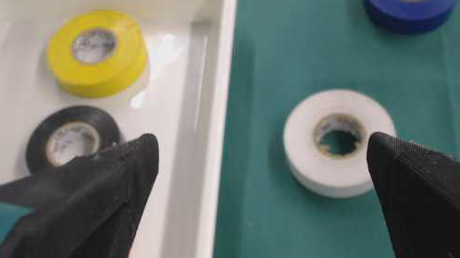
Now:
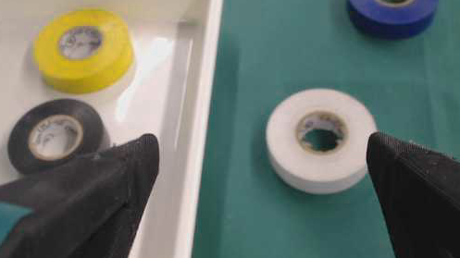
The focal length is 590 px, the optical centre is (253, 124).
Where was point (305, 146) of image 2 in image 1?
[323, 149]
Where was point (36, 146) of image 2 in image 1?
[54, 154]
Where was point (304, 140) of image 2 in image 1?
[321, 143]
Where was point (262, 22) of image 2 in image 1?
[277, 19]
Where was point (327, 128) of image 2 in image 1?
[345, 130]
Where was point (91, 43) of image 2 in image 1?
[105, 46]
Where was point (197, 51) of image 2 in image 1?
[212, 52]
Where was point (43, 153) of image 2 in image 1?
[60, 160]
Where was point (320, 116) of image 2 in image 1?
[338, 119]
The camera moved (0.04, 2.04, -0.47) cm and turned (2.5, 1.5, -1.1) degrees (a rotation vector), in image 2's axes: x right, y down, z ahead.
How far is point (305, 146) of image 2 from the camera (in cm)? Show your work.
In image 1: (323, 149)
Lens distortion: small
Corrected for the turn = (323, 149) rotated by (-2.5, -1.5, 1.1) degrees = (307, 176)
Disparity in y = 176 - 146 = 30 px
Pixels from centre = 176 - 124 = 52 px
Depth = (focal length * move down - pixels from centre * move ahead) / disparity = (590 * 2.04 - 52 * (-0.47)) / 30 = (1203.6 - (-24.44)) / 30 = 1228.04 / 30 = 40.9 cm
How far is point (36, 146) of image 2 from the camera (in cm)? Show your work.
In image 1: (54, 154)
Lens distortion: small
Corrected for the turn = (54, 154) rotated by (-2.5, -1.5, 1.1) degrees = (35, 176)
Disparity in y = 176 - 146 = 30 px
Pixels from centre = 176 - 124 = 52 px
Depth = (focal length * move down - pixels from centre * move ahead) / disparity = (590 * 2.04 - 52 * (-0.47)) / 30 = (1203.6 - (-24.44)) / 30 = 1228.04 / 30 = 40.9 cm
